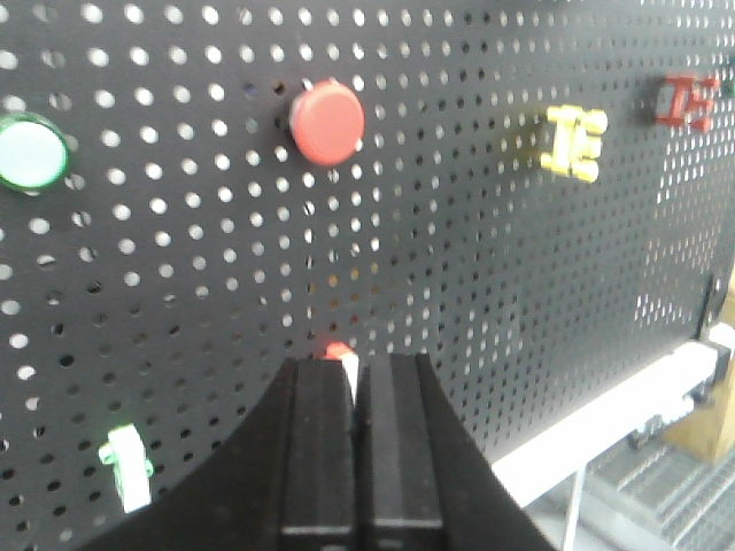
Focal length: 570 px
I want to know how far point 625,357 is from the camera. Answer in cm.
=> approximately 61.0 centimeters
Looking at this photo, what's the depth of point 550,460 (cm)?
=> approximately 53.8 centimeters
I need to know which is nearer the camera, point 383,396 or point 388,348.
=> point 383,396
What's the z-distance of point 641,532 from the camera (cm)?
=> approximately 129.6 centimeters
